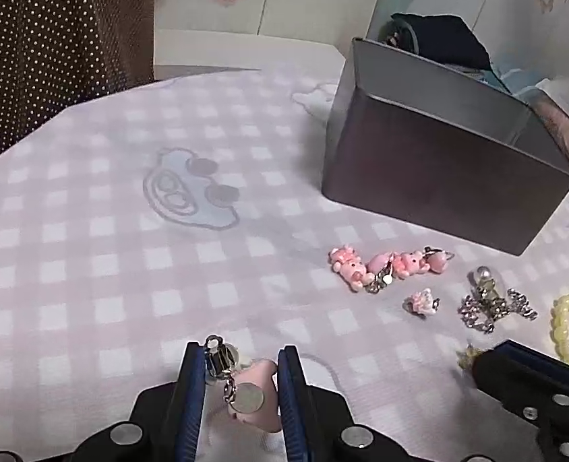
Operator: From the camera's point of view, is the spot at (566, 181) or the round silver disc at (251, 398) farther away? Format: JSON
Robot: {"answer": "spot at (566, 181)"}
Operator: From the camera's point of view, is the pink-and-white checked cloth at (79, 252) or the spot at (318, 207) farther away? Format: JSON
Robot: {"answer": "spot at (318, 207)"}
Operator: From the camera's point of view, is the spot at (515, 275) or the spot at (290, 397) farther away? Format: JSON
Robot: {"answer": "spot at (515, 275)"}
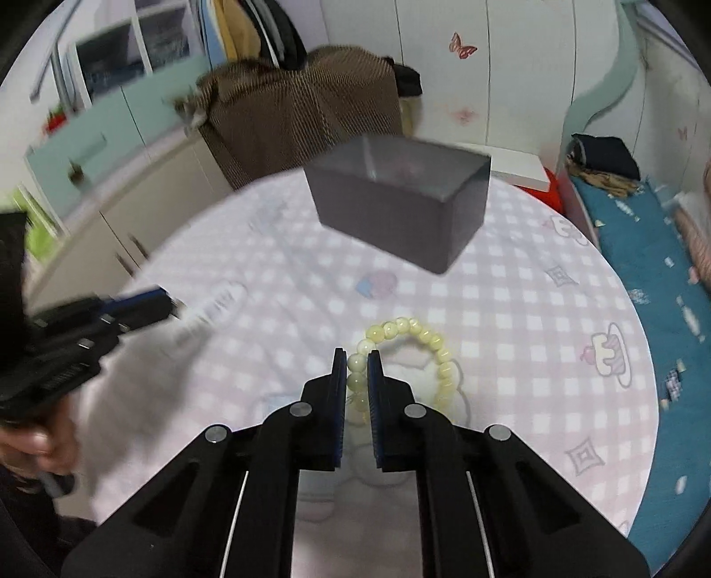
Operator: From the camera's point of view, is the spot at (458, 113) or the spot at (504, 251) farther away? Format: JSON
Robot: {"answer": "spot at (458, 113)"}
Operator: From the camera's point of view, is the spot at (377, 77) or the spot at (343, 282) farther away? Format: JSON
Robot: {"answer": "spot at (377, 77)"}
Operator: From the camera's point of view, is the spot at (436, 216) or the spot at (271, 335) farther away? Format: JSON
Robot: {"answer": "spot at (271, 335)"}
